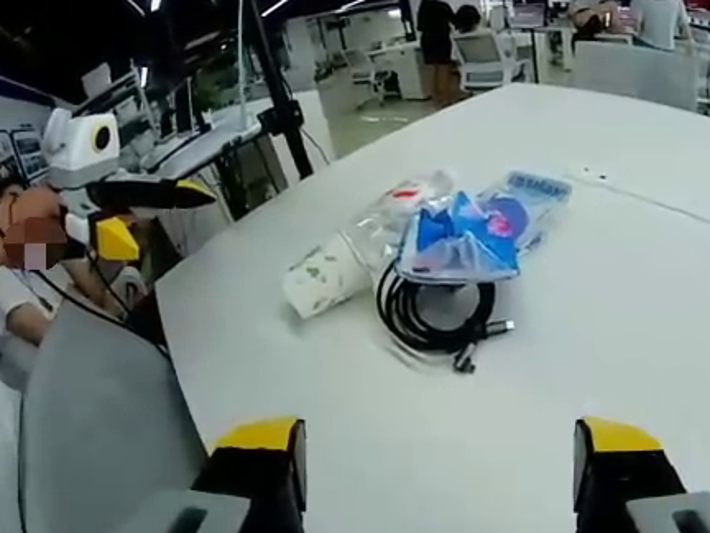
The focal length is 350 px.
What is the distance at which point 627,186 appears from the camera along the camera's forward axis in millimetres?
367

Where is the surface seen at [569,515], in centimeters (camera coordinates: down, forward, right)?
(16.0, 14.4, 12.3)

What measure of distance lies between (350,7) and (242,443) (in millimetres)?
6080

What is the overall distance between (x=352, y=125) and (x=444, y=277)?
12.872ft

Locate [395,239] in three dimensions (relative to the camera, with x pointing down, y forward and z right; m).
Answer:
(-0.031, 0.396, 0.046)

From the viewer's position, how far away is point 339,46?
4.818 m

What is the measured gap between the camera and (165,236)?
71.31 inches

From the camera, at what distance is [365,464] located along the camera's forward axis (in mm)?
227

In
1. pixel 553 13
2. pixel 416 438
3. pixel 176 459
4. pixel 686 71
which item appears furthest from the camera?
pixel 553 13

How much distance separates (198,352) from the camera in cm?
38.7

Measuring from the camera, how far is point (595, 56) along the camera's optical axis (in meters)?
0.766

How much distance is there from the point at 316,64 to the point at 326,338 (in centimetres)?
566.1

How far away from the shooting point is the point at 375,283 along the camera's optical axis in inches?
15.04

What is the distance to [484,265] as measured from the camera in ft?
0.835

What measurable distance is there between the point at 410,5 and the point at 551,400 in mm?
6101

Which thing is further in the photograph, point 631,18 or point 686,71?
point 631,18

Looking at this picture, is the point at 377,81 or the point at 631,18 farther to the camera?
the point at 377,81

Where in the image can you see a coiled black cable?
(437, 311)
